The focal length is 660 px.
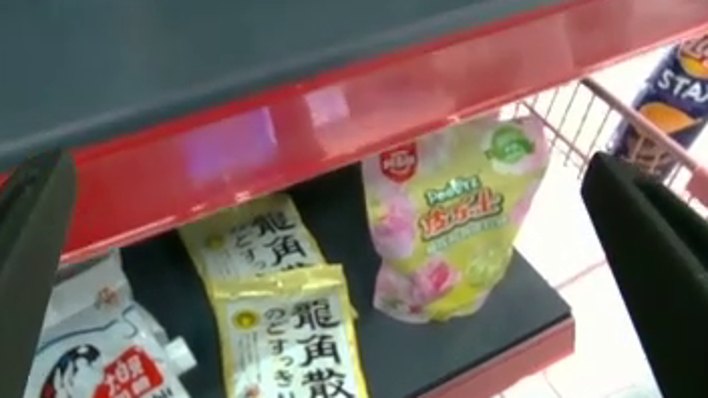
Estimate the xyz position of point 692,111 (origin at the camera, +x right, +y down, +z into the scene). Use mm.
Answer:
(299, -77, 616)

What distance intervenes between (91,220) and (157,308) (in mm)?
438

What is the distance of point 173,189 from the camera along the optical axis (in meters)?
0.247

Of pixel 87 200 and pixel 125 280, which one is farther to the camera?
pixel 125 280

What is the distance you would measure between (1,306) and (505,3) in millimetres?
270

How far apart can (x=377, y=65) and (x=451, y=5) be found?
0.053 meters

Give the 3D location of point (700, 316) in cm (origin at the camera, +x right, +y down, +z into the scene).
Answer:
(4.9, 1.7, 9.8)

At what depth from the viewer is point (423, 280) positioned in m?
0.627

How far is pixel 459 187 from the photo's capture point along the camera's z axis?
59.2 cm

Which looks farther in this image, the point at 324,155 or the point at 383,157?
the point at 383,157

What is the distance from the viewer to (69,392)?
0.536 metres

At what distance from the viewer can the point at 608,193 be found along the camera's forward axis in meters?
0.126

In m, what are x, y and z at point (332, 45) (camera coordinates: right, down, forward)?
(-0.009, -0.064, 0.275)

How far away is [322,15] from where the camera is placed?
11.51 inches

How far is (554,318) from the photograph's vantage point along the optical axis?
2.272ft

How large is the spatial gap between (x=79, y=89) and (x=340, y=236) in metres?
0.499

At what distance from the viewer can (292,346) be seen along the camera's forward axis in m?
0.612

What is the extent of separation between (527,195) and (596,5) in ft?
1.035

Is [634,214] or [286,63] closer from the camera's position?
[634,214]

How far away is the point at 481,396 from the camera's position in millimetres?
661

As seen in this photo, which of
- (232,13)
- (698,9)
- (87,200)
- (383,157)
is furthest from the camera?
(383,157)

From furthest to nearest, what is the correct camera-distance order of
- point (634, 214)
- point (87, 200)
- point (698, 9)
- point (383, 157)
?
point (383, 157) → point (698, 9) → point (87, 200) → point (634, 214)

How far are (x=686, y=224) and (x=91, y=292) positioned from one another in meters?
0.574
